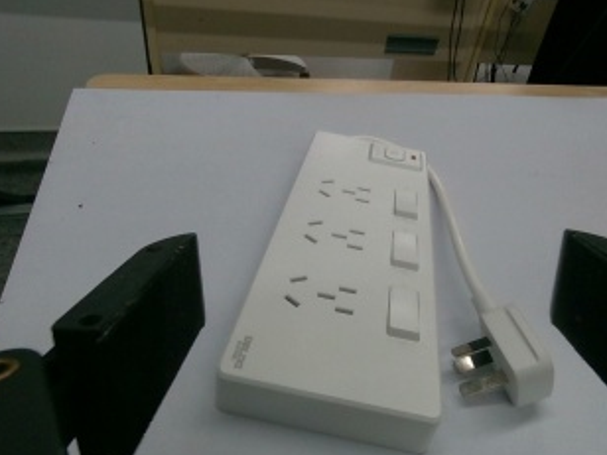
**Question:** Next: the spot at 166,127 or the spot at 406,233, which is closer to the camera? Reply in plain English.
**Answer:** The spot at 406,233 is nearer.

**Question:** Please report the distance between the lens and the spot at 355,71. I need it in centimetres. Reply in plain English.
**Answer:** Around 214.3 centimetres.

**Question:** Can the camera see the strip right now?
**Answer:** Yep

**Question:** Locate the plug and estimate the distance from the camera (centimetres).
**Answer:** 505,357, 17.1 centimetres

